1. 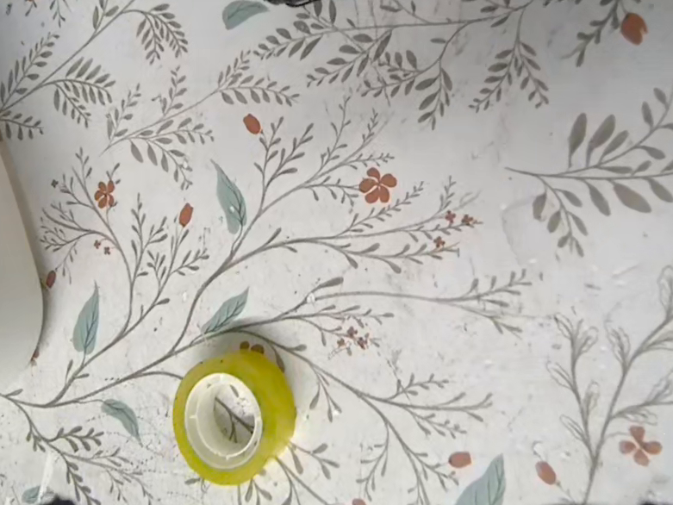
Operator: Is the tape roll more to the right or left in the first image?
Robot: left
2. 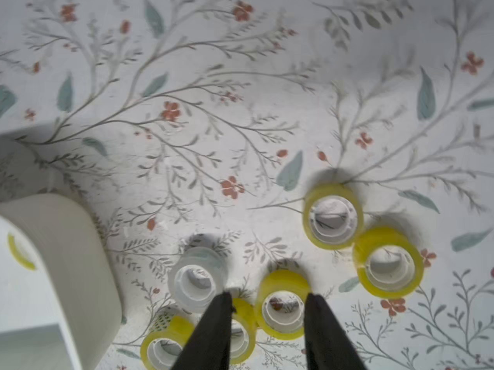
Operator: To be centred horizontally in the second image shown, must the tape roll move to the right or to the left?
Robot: left
